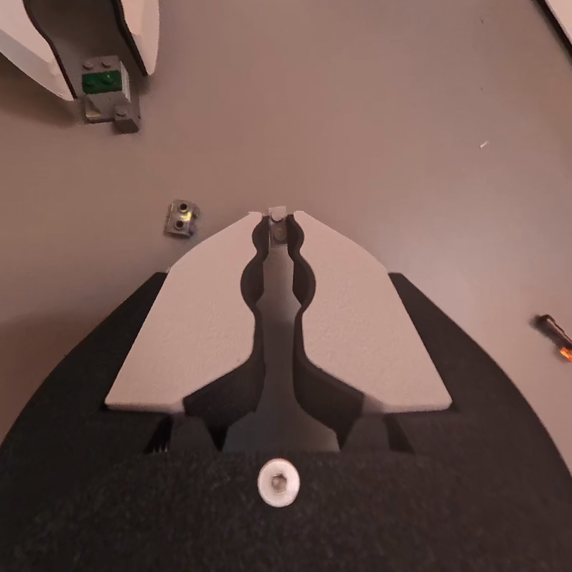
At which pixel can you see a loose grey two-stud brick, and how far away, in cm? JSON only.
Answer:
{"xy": [182, 219], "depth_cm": 15.4}

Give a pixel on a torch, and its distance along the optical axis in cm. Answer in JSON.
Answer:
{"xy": [566, 340], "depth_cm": 16.2}

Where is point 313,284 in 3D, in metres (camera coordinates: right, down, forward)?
(0.007, -0.002, 0.093)

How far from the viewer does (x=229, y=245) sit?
105 millimetres

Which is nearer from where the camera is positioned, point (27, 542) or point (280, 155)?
point (27, 542)

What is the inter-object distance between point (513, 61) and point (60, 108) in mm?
241

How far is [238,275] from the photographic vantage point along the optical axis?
9.4cm

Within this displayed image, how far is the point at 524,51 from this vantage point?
177 millimetres

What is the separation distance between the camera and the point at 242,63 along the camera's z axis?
169 mm

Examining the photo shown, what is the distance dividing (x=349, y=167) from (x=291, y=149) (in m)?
0.031

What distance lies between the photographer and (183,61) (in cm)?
16.7

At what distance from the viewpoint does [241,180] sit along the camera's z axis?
16.5cm

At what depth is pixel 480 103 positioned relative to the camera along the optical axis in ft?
0.570

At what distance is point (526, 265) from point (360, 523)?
0.164 meters

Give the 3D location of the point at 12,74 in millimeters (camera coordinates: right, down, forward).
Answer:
(-141, -110, 162)

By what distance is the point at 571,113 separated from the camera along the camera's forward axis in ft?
0.577

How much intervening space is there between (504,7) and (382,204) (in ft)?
0.459
